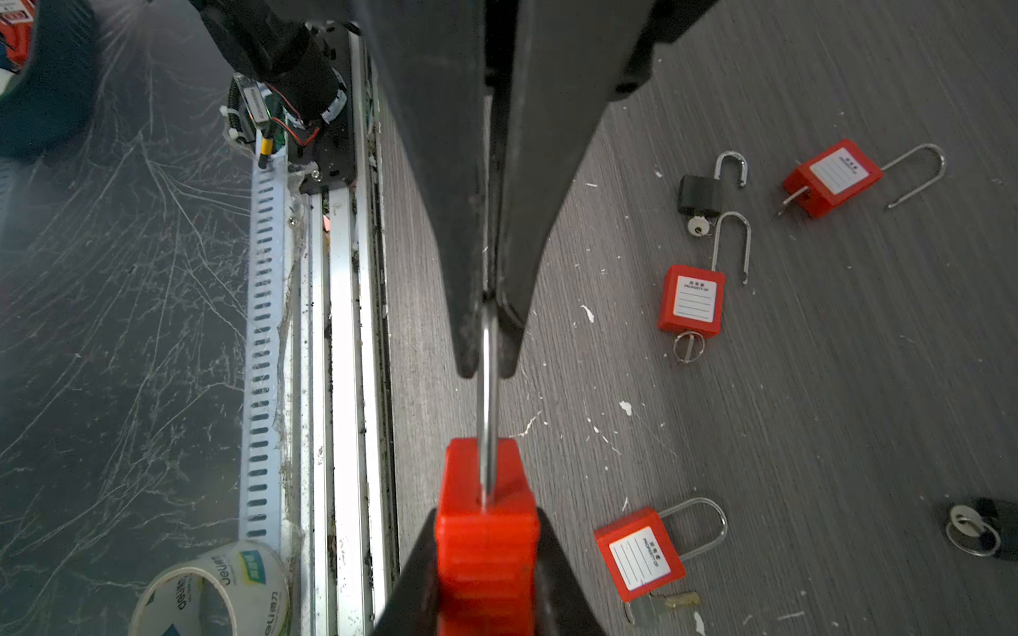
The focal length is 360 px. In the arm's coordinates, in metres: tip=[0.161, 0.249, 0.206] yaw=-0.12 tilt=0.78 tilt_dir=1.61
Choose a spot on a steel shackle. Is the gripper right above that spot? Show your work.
Steel shackle: at (488, 386)
Going straight down, the gripper lands at: (482, 524)
Offset right in the picture ≈ 0.005 m
Offset up in the picture ≈ 0.031 m
Picture right, in the arm's axes = (cos(yaw), sin(yaw)) = (cos(-0.12), sin(-0.12)) = (0.993, -0.120)
Picture up, in the arm's axes = (-sin(yaw), cos(yaw)) = (0.120, 0.993)
Move = offset right × picture right + offset up × picture up = 0.005 × (0.993, -0.120) + 0.031 × (0.120, 0.993) = (0.009, 0.030) m
Target = tip + move = (0.161, 0.249) + (0.009, 0.030) = (0.170, 0.279) m
Length of the move = √(0.009² + 0.030²) = 0.031 m
Lined up (within 0.02 m)? 0.031 ≥ 0.02, so no
